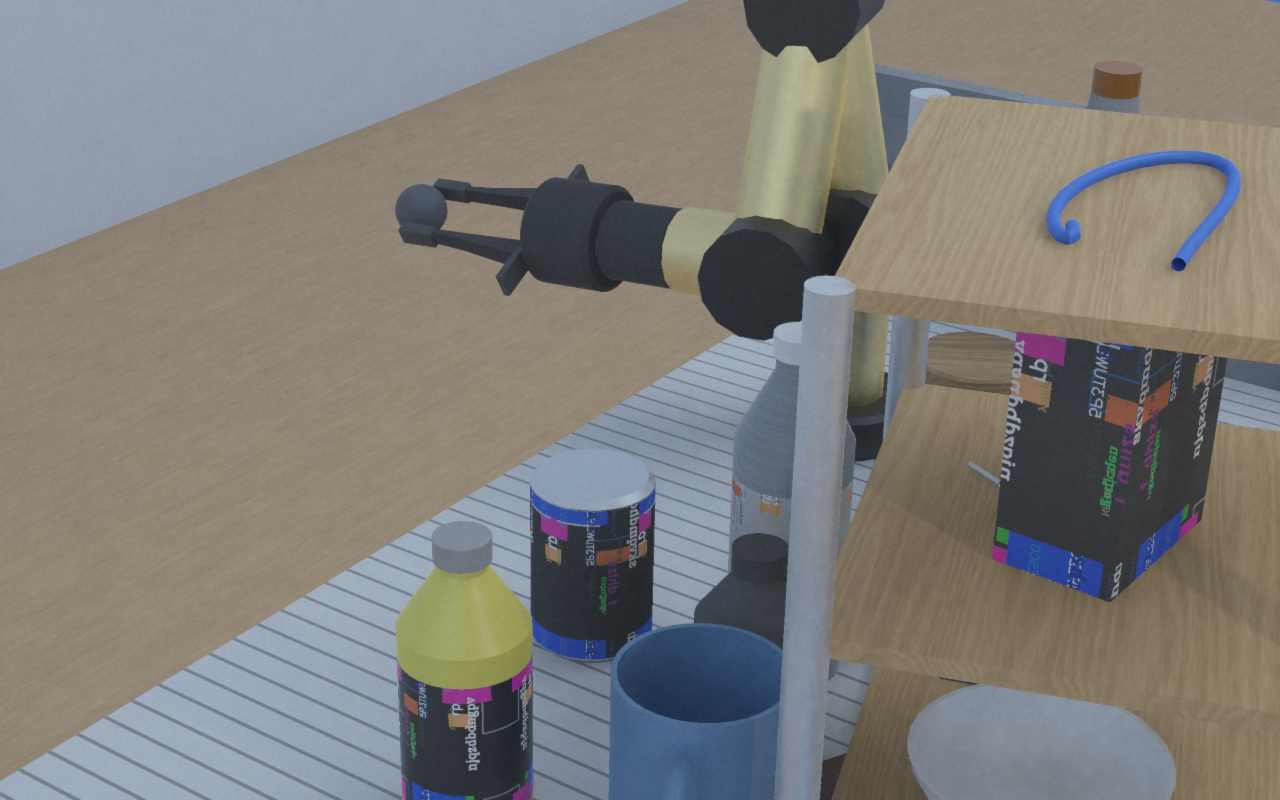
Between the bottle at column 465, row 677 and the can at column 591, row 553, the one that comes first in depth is the bottle.
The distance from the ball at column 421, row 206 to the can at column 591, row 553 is seventeen inches.
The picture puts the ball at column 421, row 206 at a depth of fifty-nine inches.
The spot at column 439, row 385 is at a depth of one hundred twenty-three inches.
